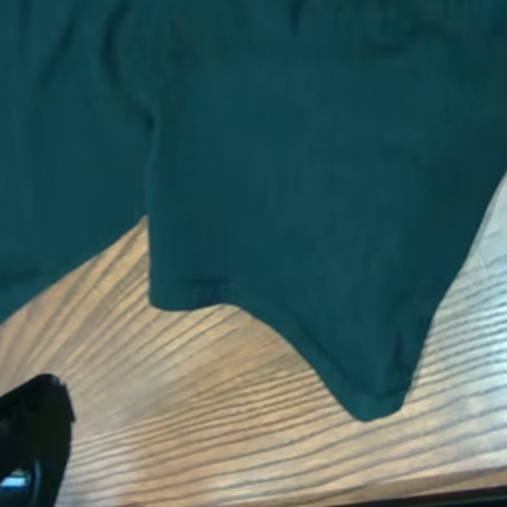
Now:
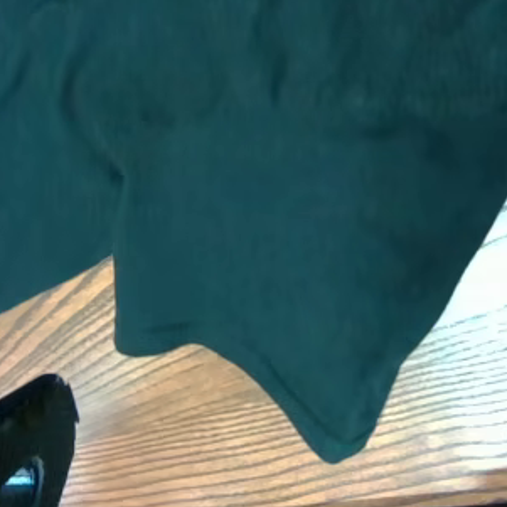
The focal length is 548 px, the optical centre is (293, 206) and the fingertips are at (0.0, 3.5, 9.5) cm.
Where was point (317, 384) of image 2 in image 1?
[348, 338]
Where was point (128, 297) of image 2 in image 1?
[161, 251]
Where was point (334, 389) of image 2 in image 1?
[362, 339]
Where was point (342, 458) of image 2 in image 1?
[376, 420]
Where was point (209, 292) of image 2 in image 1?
[239, 242]
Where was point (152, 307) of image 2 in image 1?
[184, 262]
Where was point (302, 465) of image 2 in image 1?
[338, 441]
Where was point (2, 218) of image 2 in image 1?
[51, 183]
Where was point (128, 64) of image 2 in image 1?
[161, 10]
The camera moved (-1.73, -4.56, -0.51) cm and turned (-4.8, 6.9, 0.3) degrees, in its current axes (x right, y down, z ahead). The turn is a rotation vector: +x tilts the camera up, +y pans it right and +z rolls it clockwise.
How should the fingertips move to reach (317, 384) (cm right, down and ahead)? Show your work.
Same point in image 1: (348, 338)
Lens distortion: small
Corrected for the turn = (348, 338) rotated by (4.8, -6.9, -0.3) degrees = (282, 290)
Parallax in y = 290 − 384 = -94 px
Pixels from centre = 290 − 206 = 84 px
Depth = (focal length × move down − pixels from centre × move ahead) ÷ parallax = (548 × (-4.56) − 84 × (-0.51)) ÷ (-94) = (-2498.88 − (-42.84)) ÷ (-94) = -2456.04 ÷ (-94) = 26.1 cm
Right of the camera = (x − centre x) × depth ÷ focal length = (317 − 293) × 26.1 ÷ 548 = 1.1 cm
Down from the camera = (y − centre y) × depth ÷ focal length = (384 − 206) × 26.1 ÷ 548 = 8.5 cm
From the fingertips = (right, down, depth) − fingertips = (1.1, 8.5, 26.1) − (0.0, 3.5, 9.5) = (1.1, 5.0, 16.6) cm
Between the fingers? no
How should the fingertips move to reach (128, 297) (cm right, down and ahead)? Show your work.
Same point in image 1: (161, 251)
Lens distortion: small
Corrected for the turn = (161, 251) rotated by (4.8, -6.9, -0.3) degrees = (89, 207)
Parallax in y = 207 − 297 = -90 px
Pixels from centre = 207 − 206 = 1 px
Depth = (focal length × move down − pixels from centre × move ahead) ÷ parallax = (548 × (-4.56) − 1 × (-0.51)) ÷ (-90) = (-2498.88 − (-0.51)) ÷ (-90) = -2498.37 ÷ (-90) = 27.8 cm
Right of the camera = (x − centre x) × depth ÷ focal length = (128 − 293) × 27.8 ÷ 548 = -8.4 cm
Down from the camera = (y − centre y) × depth ÷ focal length = (297 − 206) × 27.8 ÷ 548 = 4.6 cm
From the fingertips = (right, down, depth) − fingertips = (-8.4, 4.6, 27.8) − (0.0, 3.5, 9.5) = (-8.4, 1.1, 18.3) cm
Between the fingers? no
